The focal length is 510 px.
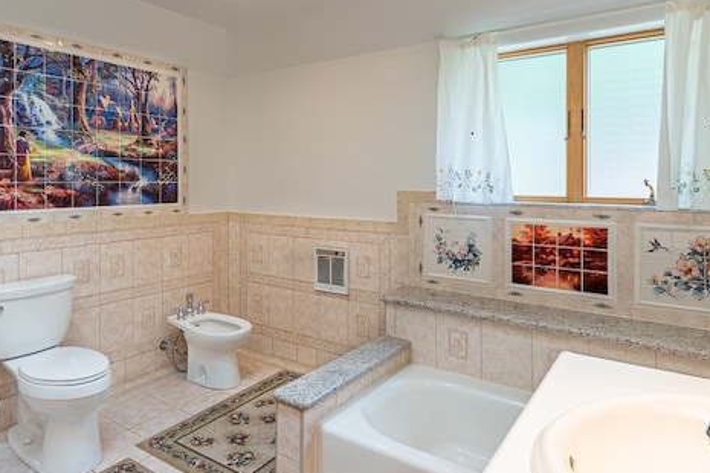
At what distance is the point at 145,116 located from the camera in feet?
10.8

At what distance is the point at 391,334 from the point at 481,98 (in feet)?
4.43

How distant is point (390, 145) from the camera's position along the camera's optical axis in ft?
10.3

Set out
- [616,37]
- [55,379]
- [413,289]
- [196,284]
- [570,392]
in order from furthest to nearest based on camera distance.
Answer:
[196,284] → [413,289] → [616,37] → [55,379] → [570,392]

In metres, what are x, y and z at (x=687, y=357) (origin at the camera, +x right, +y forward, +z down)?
(1.32, 2.12, 0.49)

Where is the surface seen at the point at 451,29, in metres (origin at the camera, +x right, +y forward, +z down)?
(0.51, 2.87, -1.10)

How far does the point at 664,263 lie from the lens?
2.41m

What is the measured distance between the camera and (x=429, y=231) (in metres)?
3.00

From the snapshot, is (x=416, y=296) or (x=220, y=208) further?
(x=220, y=208)

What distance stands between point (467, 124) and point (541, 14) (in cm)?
60

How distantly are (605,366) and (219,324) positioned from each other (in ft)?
8.29

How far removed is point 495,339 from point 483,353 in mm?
98

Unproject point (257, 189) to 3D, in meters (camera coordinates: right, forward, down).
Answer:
(-0.73, 3.75, -0.34)

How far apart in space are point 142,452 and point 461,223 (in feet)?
6.84

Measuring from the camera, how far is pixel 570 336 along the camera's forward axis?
2.35 meters

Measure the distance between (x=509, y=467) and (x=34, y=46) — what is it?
3045mm

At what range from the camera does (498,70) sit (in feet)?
9.17

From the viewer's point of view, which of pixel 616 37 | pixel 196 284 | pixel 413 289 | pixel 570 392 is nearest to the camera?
pixel 570 392

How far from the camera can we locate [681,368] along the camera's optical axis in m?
2.13

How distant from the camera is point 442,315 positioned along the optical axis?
2.70 metres

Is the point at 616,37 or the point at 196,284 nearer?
the point at 616,37

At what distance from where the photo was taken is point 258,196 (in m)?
3.75

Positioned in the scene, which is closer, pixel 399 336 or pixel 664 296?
pixel 664 296
